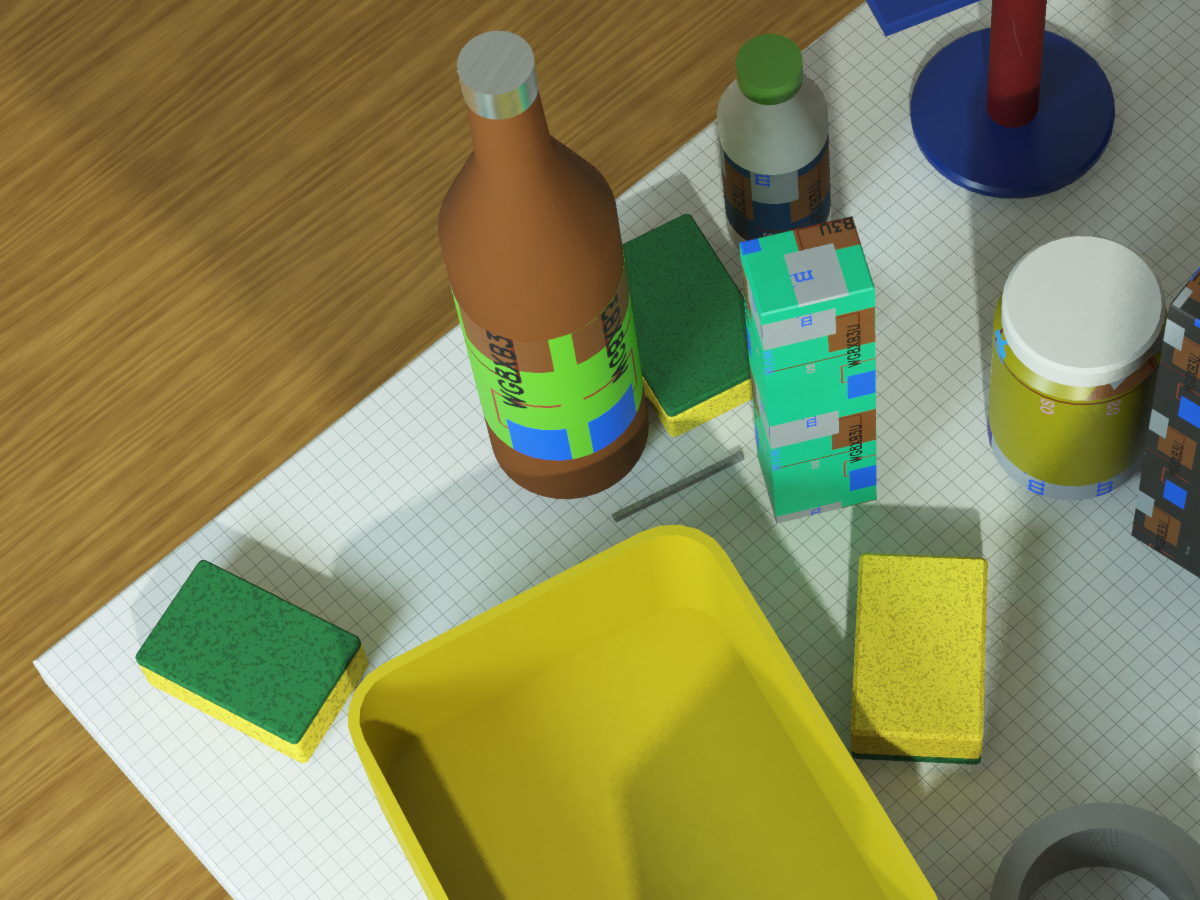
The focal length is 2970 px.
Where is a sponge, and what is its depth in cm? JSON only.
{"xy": [253, 660], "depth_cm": 133.7}
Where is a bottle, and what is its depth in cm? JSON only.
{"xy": [773, 143], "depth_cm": 135.7}
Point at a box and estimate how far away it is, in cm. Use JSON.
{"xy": [812, 367], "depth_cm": 125.6}
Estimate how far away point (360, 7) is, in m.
2.453
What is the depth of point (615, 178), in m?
2.354
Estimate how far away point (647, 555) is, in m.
1.306
